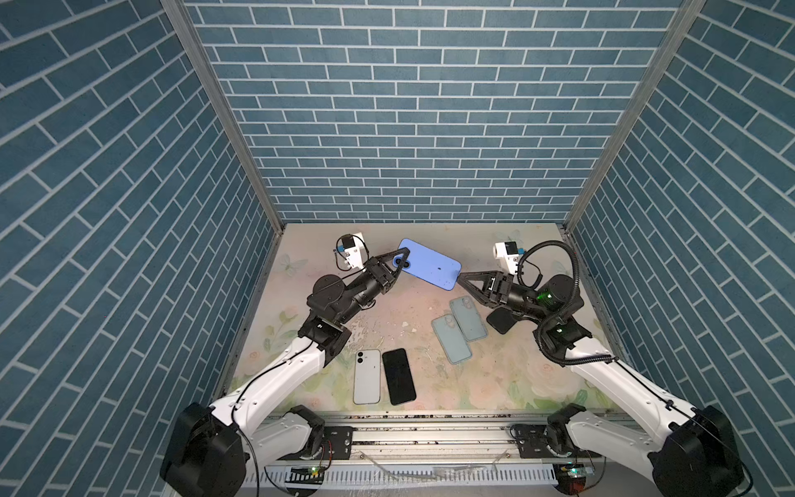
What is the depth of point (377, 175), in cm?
109.1
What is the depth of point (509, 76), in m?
0.84
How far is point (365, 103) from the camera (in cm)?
89.3
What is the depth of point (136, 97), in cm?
61.9
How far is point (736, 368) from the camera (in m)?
0.63
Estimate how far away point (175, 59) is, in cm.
73.5
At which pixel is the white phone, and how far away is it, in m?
(367, 363), 0.884 m
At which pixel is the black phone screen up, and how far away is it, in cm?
(396, 364), 89.3 cm
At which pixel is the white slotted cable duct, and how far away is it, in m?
(435, 475), 0.715 m
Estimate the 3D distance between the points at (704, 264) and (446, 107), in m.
0.76
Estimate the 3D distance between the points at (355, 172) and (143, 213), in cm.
60.6
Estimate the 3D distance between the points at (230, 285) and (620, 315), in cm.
124.6
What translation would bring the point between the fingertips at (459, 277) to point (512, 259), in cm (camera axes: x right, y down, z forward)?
11.9, -3.9, 1.2
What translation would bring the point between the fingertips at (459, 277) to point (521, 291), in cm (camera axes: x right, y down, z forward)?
12.0, 2.7, -3.4
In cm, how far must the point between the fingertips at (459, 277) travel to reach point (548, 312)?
18.6
